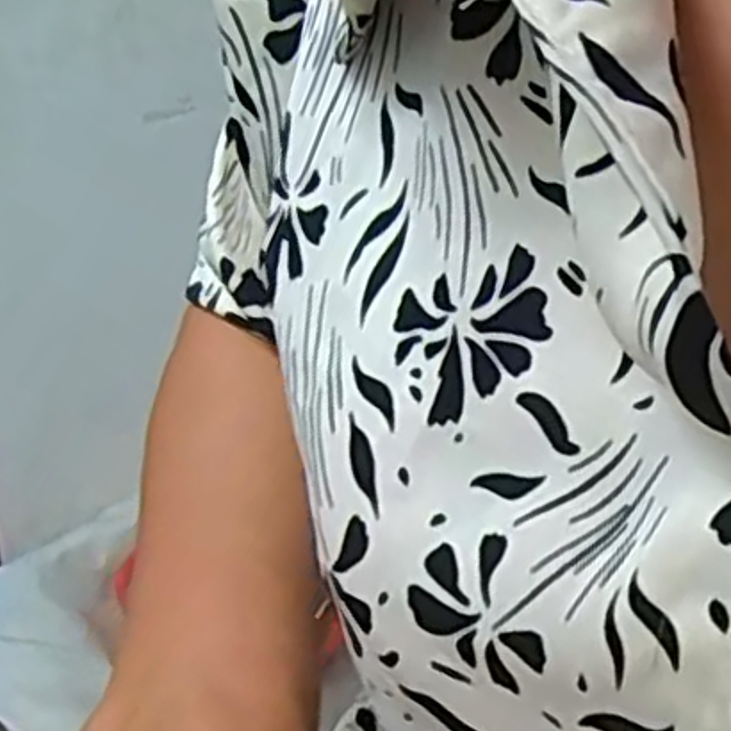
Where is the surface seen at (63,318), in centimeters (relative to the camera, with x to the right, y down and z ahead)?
(-48.9, -7.7, 170.7)

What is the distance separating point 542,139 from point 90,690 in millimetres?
1480

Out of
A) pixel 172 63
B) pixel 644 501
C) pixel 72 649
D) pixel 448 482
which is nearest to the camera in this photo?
pixel 644 501

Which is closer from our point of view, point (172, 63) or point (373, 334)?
point (373, 334)

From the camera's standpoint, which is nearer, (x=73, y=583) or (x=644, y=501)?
(x=644, y=501)

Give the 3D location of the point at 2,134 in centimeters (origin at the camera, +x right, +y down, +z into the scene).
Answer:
(-54.4, -34.6, 156.0)

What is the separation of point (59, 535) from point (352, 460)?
159.2 centimetres

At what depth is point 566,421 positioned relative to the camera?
16.3 cm

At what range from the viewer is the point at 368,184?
0.208 m

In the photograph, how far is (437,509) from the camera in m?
0.181

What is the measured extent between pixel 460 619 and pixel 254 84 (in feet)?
0.453

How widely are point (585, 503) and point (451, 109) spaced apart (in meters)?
0.072

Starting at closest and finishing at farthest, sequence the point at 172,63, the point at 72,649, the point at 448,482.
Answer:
1. the point at 448,482
2. the point at 72,649
3. the point at 172,63

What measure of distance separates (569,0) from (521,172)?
1.83 inches

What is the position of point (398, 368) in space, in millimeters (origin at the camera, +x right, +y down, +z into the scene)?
(6, 0, 191)

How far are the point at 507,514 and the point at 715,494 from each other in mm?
38

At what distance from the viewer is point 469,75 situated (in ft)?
0.589

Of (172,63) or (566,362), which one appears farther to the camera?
(172,63)

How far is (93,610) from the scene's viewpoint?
5.287ft

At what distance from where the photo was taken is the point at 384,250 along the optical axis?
20.1 cm

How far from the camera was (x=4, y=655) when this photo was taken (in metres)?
1.517

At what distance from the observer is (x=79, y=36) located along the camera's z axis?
164.0cm

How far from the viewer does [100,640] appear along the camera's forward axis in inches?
61.62
